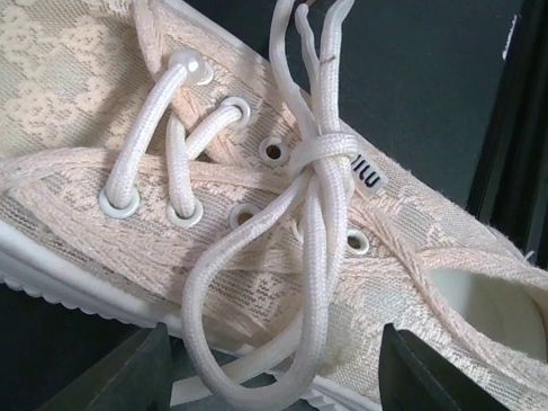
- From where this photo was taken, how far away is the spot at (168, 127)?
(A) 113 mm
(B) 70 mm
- A
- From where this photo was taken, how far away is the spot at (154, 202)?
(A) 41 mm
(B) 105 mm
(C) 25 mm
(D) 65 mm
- B
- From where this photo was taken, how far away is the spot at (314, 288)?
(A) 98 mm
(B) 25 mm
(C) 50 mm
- A
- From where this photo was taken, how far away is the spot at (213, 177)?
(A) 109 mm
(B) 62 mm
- A
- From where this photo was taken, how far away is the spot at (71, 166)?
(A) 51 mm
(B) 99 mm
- B
